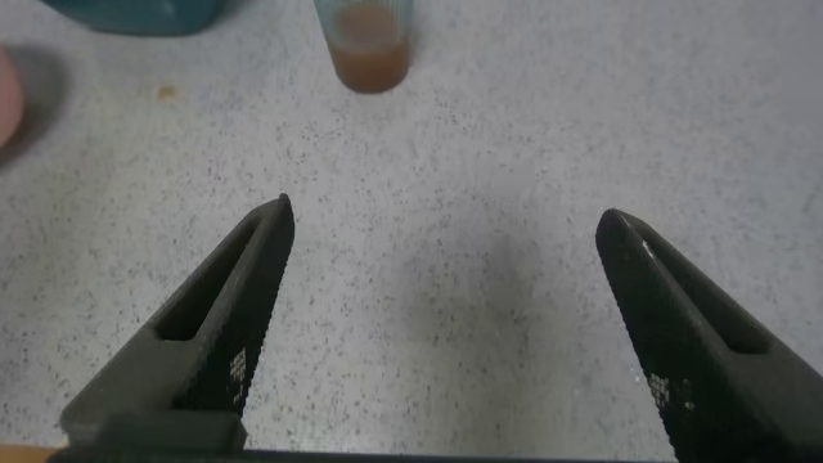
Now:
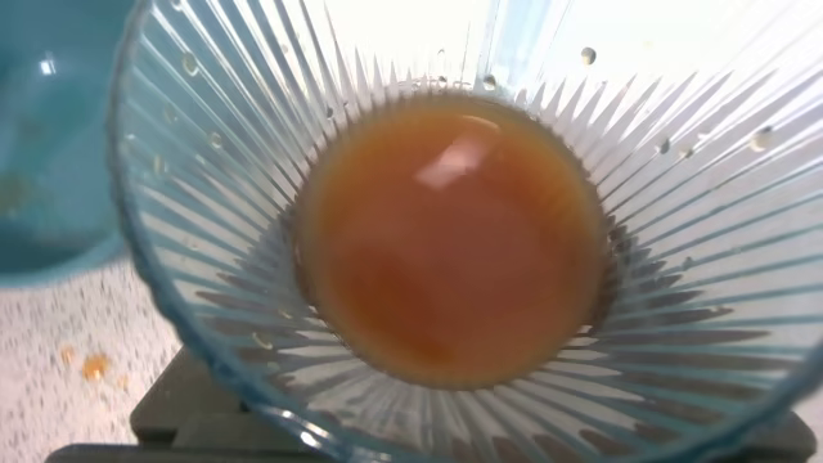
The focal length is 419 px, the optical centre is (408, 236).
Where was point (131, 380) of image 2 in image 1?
[187, 96]
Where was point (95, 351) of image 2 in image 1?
[166, 85]
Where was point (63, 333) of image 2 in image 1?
[142, 76]
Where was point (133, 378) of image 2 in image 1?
[187, 95]
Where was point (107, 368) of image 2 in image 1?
[171, 91]
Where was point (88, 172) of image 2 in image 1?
out of view
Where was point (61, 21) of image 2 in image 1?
out of view
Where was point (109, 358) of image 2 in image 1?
[172, 86]
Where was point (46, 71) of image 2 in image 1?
out of view
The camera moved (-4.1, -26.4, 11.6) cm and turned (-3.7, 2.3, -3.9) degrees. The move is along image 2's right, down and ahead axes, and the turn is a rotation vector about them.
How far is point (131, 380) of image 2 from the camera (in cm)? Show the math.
Match in image 1: (187, 96)
Lens distortion: small
Corrected for the turn = (187, 96) rotated by (3.7, -2.3, 3.9) degrees = (171, 45)
Disparity in y = 45 - 380 = -335 px
Pixels from centre = 45 - 236 = -191 px
Depth = (focal length × move down - pixels from centre × move ahead) / disparity = (419 × (-26.4) - (-191) × 11.6) / (-335) = (-11061.6 - (-2215.6)) / (-335) = -8846 / (-335) = 26.4 cm
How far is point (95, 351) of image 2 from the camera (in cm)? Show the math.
Match in image 1: (166, 85)
Lens distortion: small
Corrected for the turn = (166, 85) rotated by (3.7, -2.3, 3.9) degrees = (148, 32)
Disparity in y = 32 - 351 = -319 px
Pixels from centre = 32 - 236 = -204 px
Depth = (focal length × move down - pixels from centre × move ahead) / disparity = (419 × (-26.4) - (-204) × 11.6) / (-319) = (-11061.6 - (-2366.4)) / (-319) = -8695.2 / (-319) = 27.3 cm
